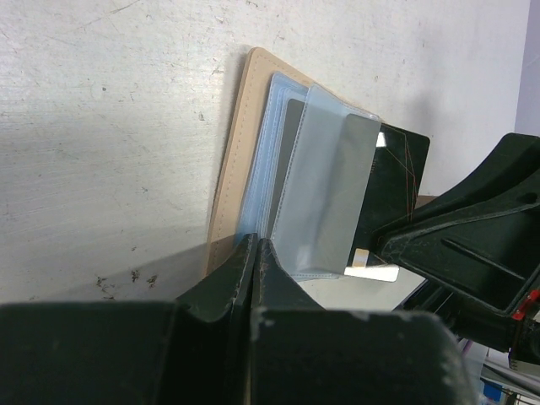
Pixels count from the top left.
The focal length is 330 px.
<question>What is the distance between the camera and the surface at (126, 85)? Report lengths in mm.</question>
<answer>About 109 millimetres.</answer>
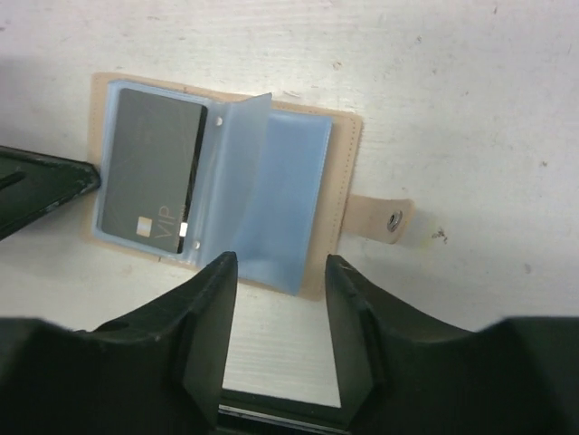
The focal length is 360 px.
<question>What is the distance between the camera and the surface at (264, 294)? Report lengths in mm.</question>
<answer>About 209 millimetres.</answer>
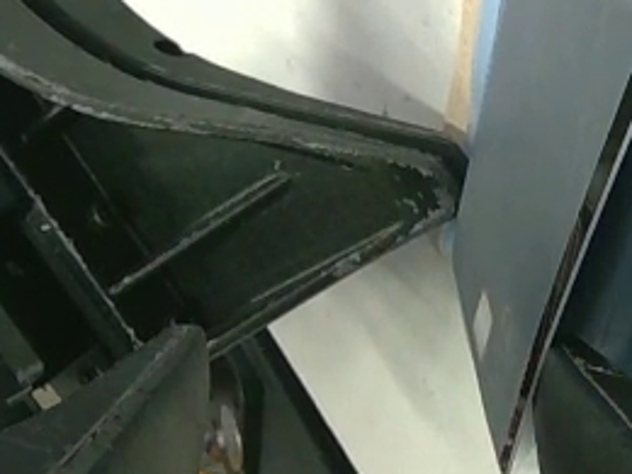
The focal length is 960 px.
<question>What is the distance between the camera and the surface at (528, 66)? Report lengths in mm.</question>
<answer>About 165 millimetres.</answer>
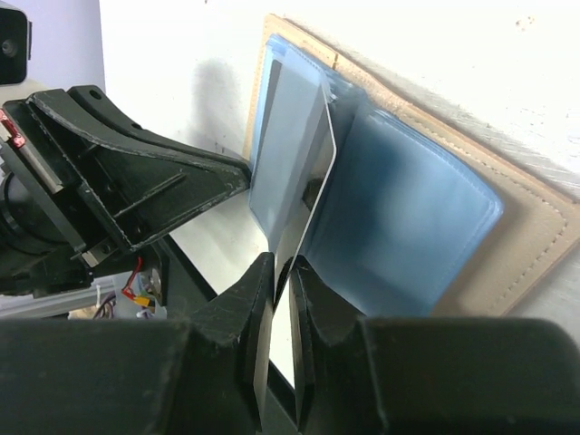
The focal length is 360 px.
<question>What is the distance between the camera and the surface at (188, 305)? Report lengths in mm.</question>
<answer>About 361 millimetres.</answer>
